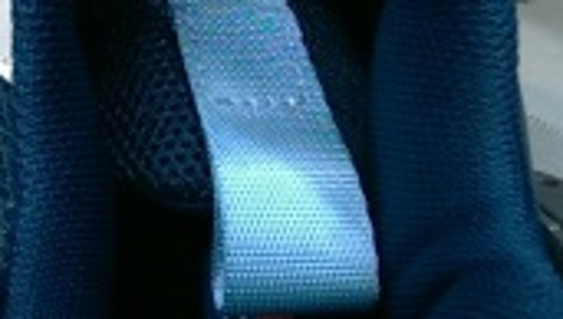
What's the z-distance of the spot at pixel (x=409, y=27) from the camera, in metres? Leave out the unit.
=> 0.079
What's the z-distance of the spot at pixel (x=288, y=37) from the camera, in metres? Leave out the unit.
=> 0.086
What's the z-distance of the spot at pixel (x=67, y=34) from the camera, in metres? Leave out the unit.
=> 0.072
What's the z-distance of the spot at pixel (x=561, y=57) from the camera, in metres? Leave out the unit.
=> 0.245
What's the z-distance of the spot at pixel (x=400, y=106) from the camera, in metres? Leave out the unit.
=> 0.081
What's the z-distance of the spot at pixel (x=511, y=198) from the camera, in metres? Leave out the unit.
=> 0.077
